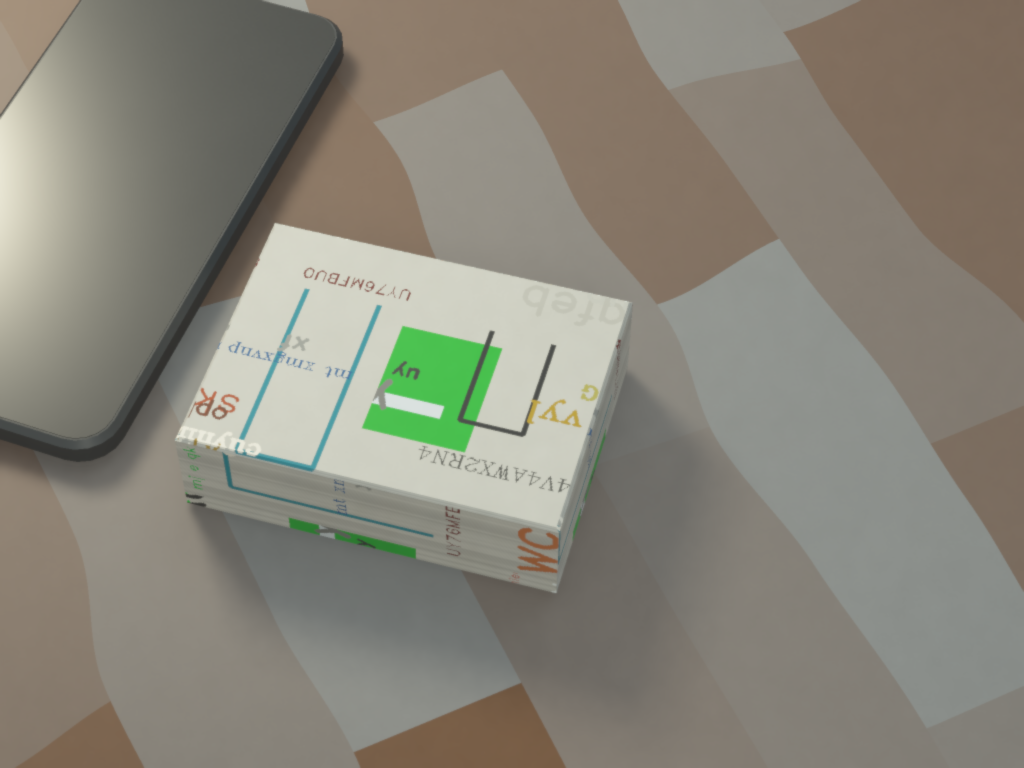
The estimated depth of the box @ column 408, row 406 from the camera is 49 cm.
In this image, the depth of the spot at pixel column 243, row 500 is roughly 50 cm.
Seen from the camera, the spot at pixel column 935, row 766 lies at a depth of 47 cm.
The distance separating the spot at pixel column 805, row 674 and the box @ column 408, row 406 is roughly 11 cm.
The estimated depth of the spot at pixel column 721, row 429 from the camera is 52 cm.
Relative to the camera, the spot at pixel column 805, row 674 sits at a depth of 48 cm.
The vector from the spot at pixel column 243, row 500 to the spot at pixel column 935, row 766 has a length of 16 cm.
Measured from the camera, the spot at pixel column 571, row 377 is 49 cm away.
